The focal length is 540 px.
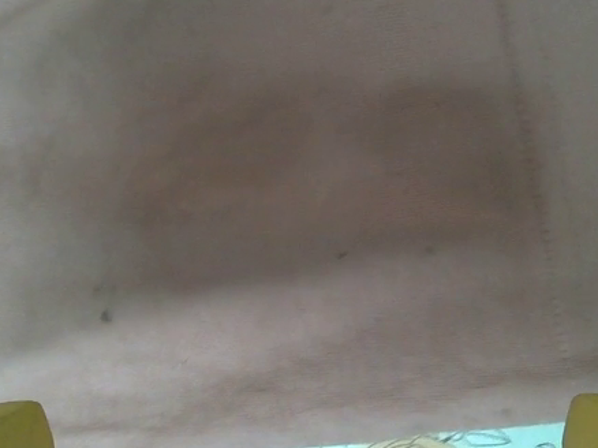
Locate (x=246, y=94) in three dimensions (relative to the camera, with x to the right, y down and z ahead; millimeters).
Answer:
(-12, -30, 122)

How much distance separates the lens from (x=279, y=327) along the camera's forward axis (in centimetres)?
13.3

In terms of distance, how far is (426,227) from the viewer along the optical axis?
0.419 feet

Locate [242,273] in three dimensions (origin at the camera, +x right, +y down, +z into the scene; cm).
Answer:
(-1.4, 1.2, 13.1)

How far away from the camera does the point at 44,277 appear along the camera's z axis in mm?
132

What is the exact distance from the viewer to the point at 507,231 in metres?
0.128

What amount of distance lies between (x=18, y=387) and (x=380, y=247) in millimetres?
99

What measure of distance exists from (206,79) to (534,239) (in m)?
0.086

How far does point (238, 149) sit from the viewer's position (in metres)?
0.125

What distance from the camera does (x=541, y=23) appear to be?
0.118m

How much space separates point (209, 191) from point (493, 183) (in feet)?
0.220

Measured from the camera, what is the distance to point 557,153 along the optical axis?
0.406ft

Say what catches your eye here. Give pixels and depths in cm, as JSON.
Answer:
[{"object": "stitched hem", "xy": [339, 372], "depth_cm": 13.5}]

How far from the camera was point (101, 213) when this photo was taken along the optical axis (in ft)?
0.421

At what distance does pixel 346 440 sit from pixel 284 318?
0.037 meters
